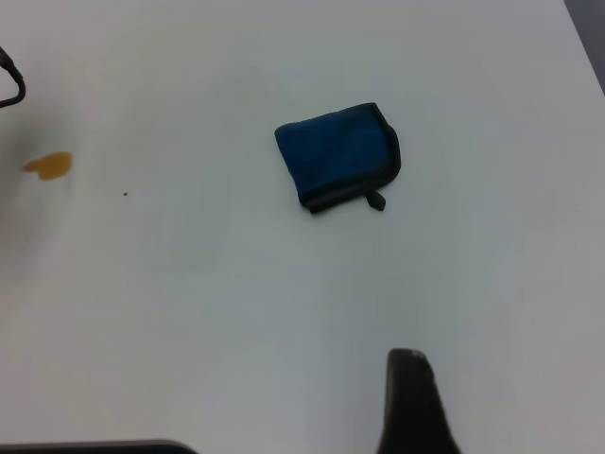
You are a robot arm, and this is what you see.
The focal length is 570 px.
Horizontally in the photo, is the path from the rag to the stain to the right or to the left?
Options: left | right
left
If the gripper fingers can only open to 300mm, is the rag narrow enough to fit between them?
Options: Yes | No
Yes
